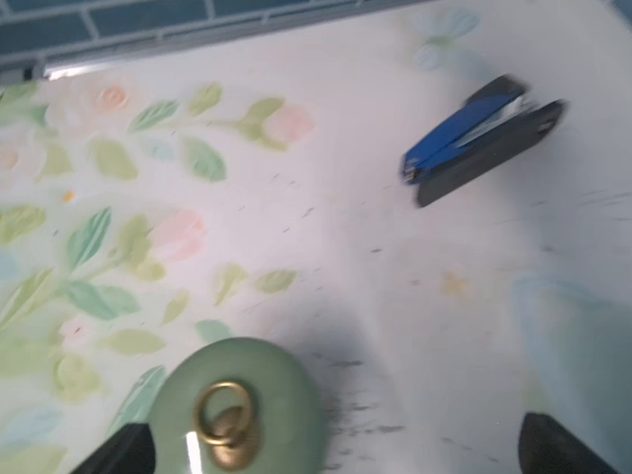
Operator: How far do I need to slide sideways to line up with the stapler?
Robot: Maybe 15 cm to the right.
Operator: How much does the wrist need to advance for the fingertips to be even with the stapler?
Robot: About 25 cm along the axis.
